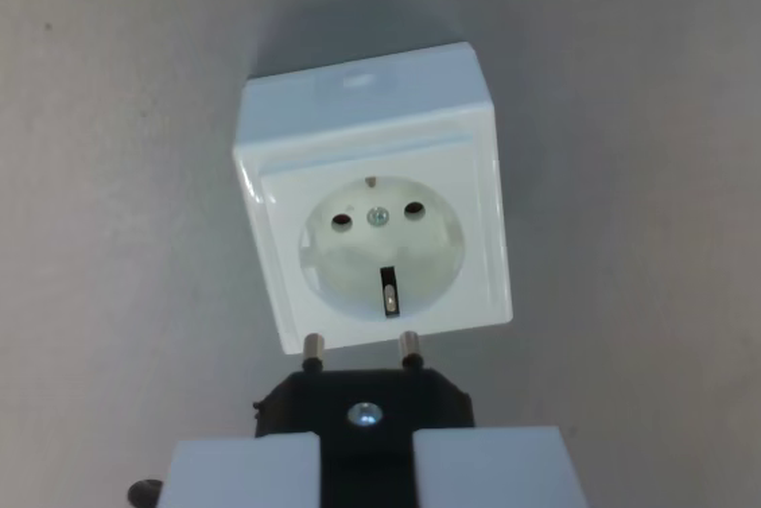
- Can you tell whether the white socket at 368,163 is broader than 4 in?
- No.
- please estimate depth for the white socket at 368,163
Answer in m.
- The white socket at 368,163 sits about 0.183 m away.
